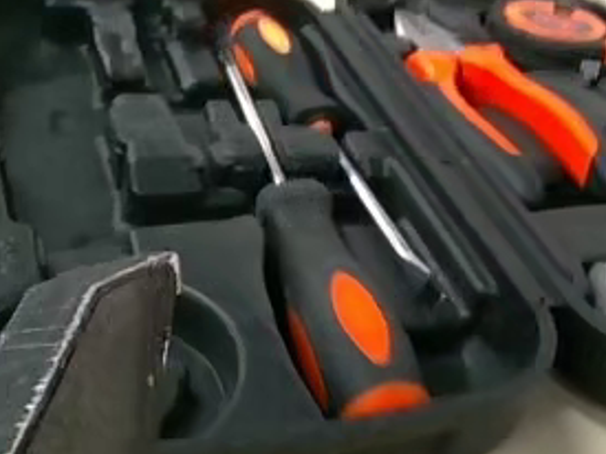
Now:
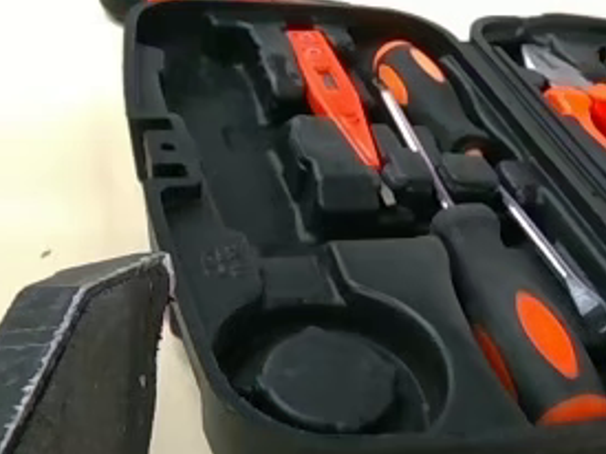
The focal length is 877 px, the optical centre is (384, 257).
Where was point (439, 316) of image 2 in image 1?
[240, 303]
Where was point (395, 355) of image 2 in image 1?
[194, 350]
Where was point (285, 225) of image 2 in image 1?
[103, 214]
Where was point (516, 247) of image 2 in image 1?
[353, 225]
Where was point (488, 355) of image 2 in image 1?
[298, 345]
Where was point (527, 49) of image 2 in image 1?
[400, 16]
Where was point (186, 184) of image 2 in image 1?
out of view
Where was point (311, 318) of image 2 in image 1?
hidden
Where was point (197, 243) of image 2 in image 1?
out of view
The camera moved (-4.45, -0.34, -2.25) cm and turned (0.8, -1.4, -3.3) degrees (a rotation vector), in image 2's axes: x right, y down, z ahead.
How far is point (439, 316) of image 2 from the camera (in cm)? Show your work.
Same point in image 1: (240, 303)
Lens distortion: small
With the camera's turn undone = (240, 303) rotated by (-0.8, 1.4, 3.3) degrees = (259, 307)
Parallax in x = 259 - 439 = -180 px
Pixels from centre = 259 - 384 = -125 px
Depth = (focal length × move right - pixels from centre × move ahead) / parallax = (877 × (-4.45) - (-125) × (-2.25)) / (-180) = (-3902.65 - 281.25) / (-180) = -4183.9 / (-180) = 23.2 cm
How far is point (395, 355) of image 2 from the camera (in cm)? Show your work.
Same point in image 1: (194, 350)
Lens distortion: small
With the camera's turn undone = (194, 350) rotated by (-0.8, 1.4, 3.3) degrees = (211, 351)
Parallax in x = 211 - 395 = -184 px
Pixels from centre = 211 - 384 = -173 px
Depth = (focal length × move right - pixels from centre × move ahead) / parallax = (877 × (-4.45) - (-173) × (-2.25)) / (-184) = (-3902.65 - 389.25) / (-184) = -4291.9 / (-184) = 23.3 cm
